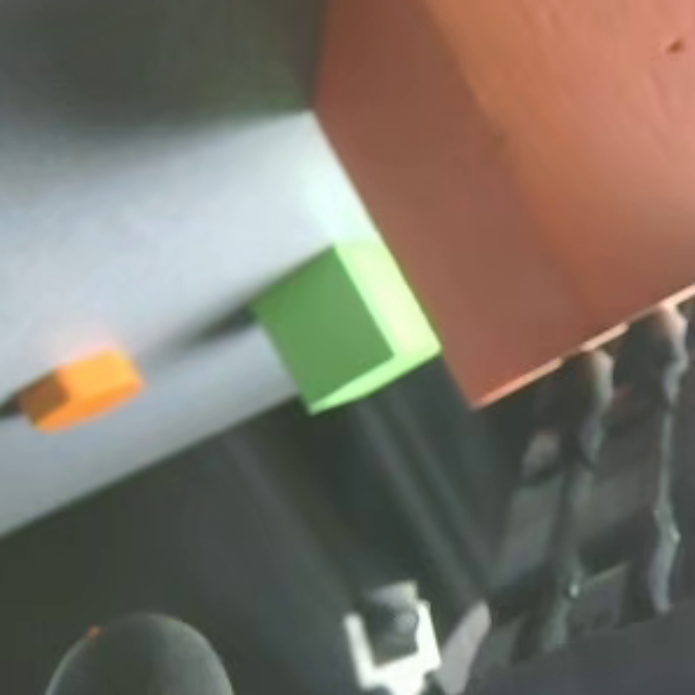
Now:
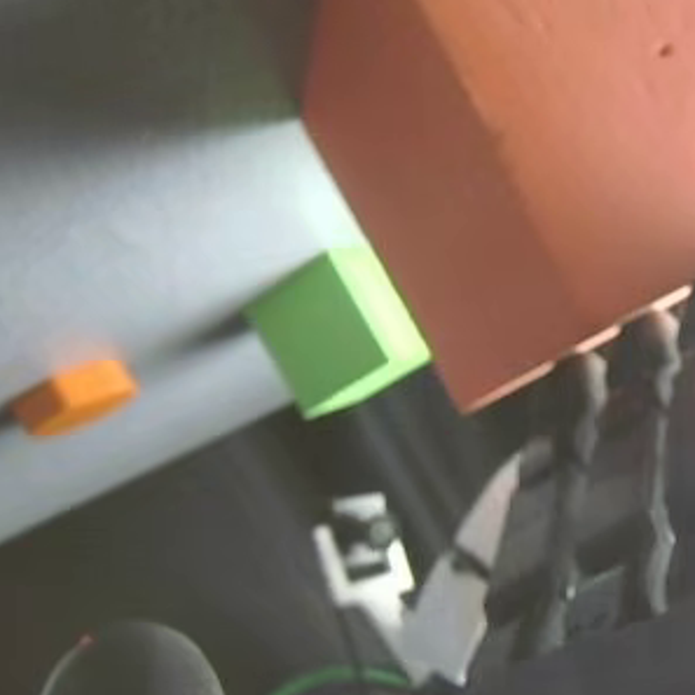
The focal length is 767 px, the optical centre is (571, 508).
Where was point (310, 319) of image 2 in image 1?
[316, 313]
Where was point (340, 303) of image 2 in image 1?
[346, 296]
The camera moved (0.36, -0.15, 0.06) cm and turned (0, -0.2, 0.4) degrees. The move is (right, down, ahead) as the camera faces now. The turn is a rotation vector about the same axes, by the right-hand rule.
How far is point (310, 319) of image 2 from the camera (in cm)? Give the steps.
Match in image 1: (316, 313)
Lens distortion: small
Corrected for the turn = (316, 313) rotated by (0, 0.2, -0.4) degrees = (318, 315)
Parallax in x = 318 - 310 = 8 px, too small to triangulate
Estimated depth ≈ 40.3 cm
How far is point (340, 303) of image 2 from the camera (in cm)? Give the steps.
Match in image 1: (346, 296)
Lens distortion: small
Corrected for the turn = (346, 296) rotated by (0, 0.2, -0.4) degrees = (347, 298)
Parallax in x = 347 - 340 = 7 px, too small to triangulate
Estimated depth ≈ 39.3 cm
